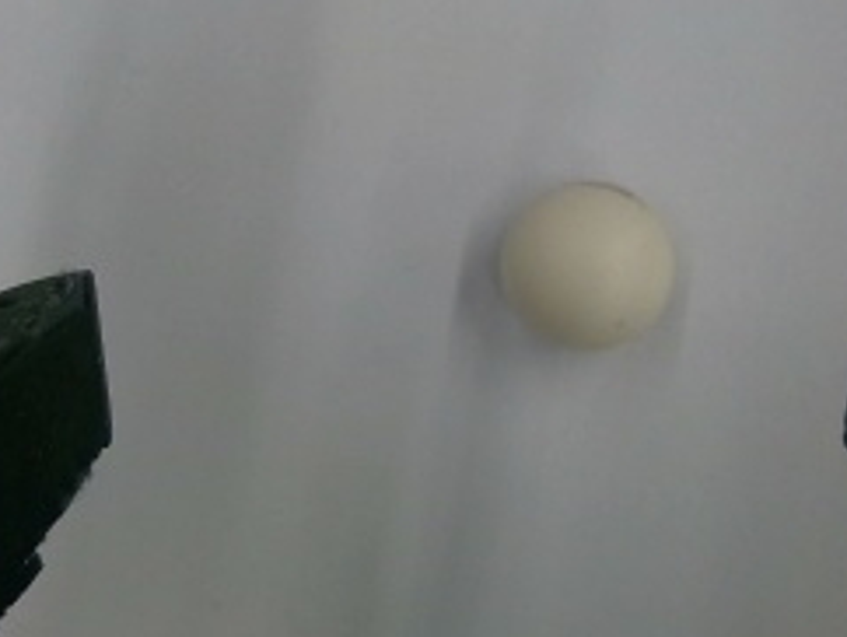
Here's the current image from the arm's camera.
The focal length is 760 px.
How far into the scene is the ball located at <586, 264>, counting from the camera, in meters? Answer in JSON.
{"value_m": 0.160}
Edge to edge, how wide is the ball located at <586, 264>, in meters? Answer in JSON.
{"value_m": 0.038}
